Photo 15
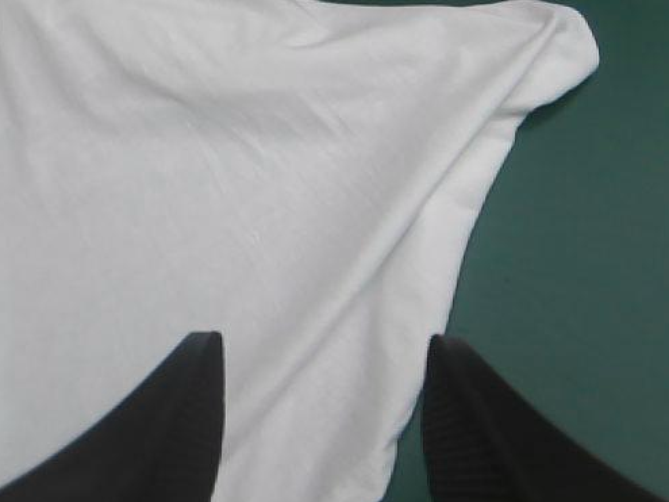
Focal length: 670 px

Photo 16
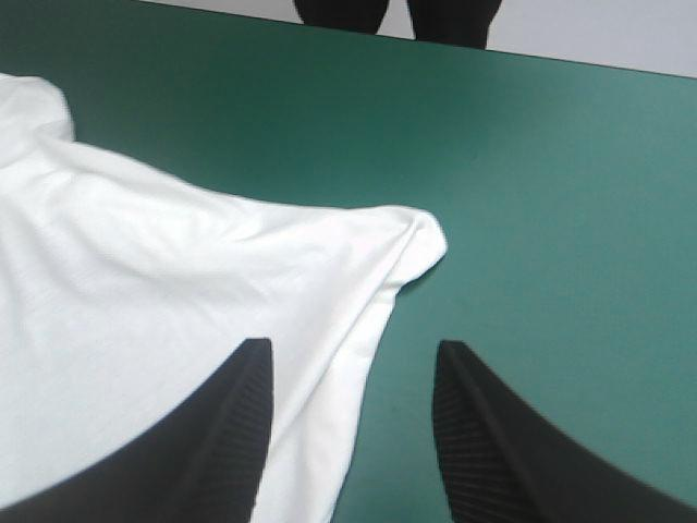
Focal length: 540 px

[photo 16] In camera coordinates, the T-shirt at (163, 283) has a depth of 46.6 cm.
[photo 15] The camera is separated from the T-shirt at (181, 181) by 41.0 cm.
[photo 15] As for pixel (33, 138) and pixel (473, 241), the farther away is pixel (33, 138).
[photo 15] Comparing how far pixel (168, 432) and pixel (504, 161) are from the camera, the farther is pixel (504, 161).
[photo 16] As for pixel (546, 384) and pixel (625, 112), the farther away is pixel (625, 112).
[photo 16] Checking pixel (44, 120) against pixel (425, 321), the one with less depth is pixel (425, 321).
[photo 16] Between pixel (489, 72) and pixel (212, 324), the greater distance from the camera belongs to pixel (489, 72).
